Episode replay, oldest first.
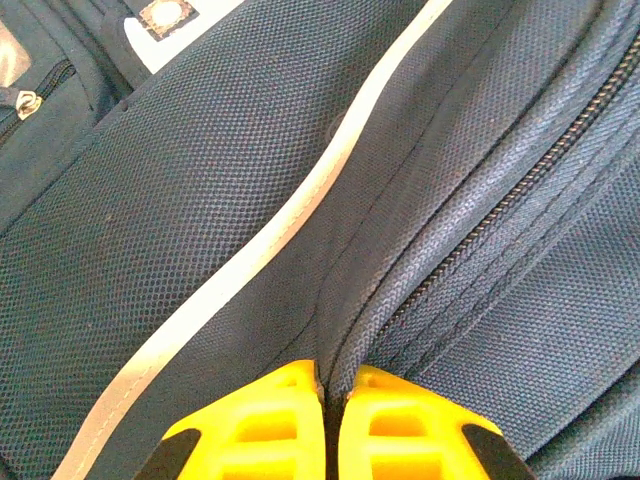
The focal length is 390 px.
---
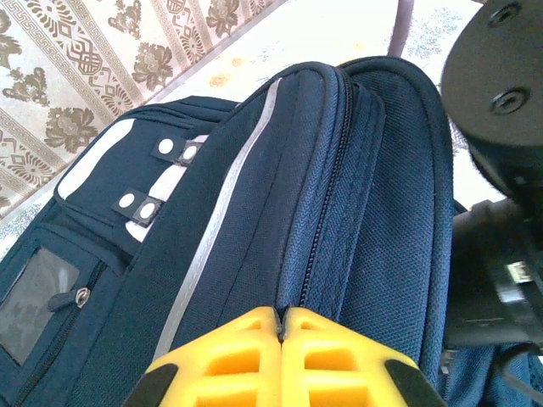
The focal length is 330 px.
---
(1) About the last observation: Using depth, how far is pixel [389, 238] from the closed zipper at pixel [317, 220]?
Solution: That's roughly 1.0 inches.
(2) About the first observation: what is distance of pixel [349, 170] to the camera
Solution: It's roughly 4.4 inches from the lens.
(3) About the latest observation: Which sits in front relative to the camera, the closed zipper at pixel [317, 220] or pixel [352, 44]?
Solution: The closed zipper at pixel [317, 220] is closer.
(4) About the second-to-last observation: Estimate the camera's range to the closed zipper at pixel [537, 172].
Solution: Roughly 3.2 inches.
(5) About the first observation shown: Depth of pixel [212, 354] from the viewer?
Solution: 4.6 inches from the camera.
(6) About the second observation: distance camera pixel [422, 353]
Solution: Estimated at 3.7 inches.
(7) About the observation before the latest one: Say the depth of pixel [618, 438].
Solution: That's 3.9 inches.
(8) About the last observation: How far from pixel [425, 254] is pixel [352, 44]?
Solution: I'd say 17.6 inches.
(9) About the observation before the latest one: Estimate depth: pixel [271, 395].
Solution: 2.9 inches or so.
